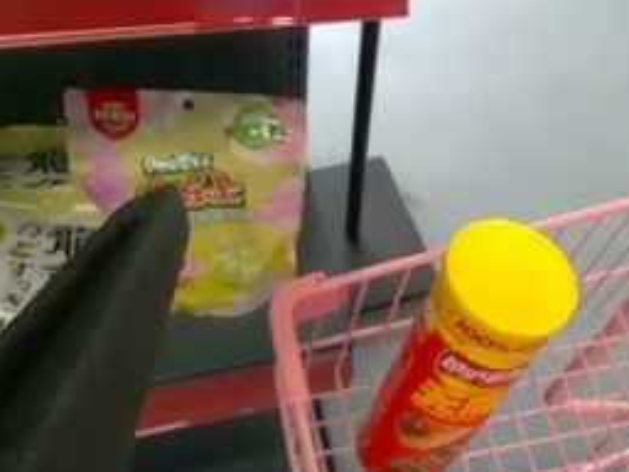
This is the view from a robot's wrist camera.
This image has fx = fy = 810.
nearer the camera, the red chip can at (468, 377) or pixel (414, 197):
red chip can at (468, 377)
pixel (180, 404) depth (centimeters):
68
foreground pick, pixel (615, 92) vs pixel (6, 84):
pixel (6, 84)
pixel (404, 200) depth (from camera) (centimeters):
148
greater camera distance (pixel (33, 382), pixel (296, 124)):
pixel (296, 124)
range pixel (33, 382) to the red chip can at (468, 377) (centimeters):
34
